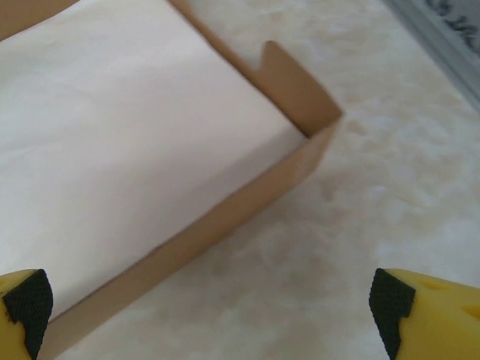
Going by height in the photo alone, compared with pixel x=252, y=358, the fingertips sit higher.
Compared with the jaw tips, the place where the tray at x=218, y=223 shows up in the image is higher.
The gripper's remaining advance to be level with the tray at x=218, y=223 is 6.1 cm.
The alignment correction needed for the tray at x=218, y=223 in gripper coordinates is 0.4 cm to the right and 2.4 cm down.
